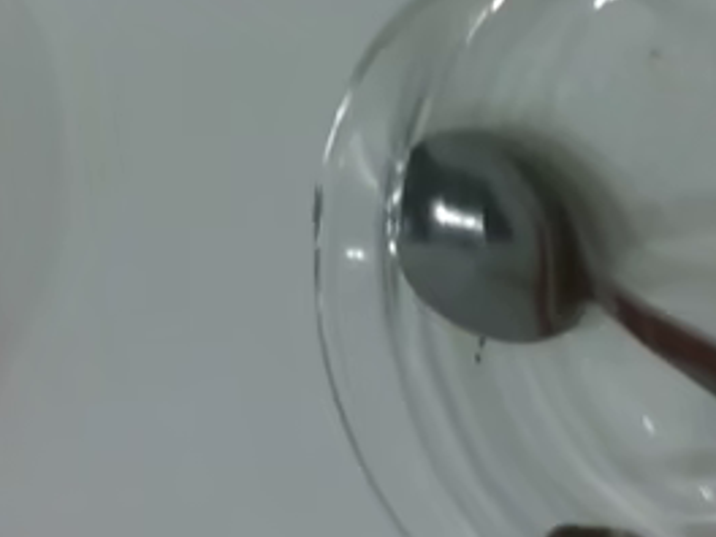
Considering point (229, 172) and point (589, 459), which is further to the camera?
point (229, 172)

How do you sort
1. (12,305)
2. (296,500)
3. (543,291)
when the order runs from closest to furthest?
1. (543,291)
2. (296,500)
3. (12,305)

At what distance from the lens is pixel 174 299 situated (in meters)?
0.272

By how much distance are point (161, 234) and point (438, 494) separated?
0.239ft

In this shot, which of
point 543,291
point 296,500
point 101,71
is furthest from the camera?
point 101,71

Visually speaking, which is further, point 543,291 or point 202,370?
point 202,370

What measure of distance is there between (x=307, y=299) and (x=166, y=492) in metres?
0.056

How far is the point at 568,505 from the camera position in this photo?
20.9 centimetres

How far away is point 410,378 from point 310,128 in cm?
4.0

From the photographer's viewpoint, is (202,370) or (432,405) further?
(202,370)

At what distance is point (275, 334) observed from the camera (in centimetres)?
25.2

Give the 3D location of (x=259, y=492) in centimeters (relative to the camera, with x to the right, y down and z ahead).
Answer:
(-1.6, 3.5, 26.0)

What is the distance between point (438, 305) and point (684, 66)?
0.148 feet

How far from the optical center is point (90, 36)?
28.2 centimetres

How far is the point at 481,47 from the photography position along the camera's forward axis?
210 mm

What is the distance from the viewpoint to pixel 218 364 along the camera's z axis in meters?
0.264

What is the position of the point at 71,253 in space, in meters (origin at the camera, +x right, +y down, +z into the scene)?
(-0.052, -0.003, 0.296)

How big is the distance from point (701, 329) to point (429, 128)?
0.161 feet

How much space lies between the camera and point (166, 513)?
282 millimetres

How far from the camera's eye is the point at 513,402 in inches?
8.42

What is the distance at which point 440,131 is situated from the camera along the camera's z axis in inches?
8.56

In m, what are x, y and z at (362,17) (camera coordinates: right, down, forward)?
(0.001, -0.035, 0.227)
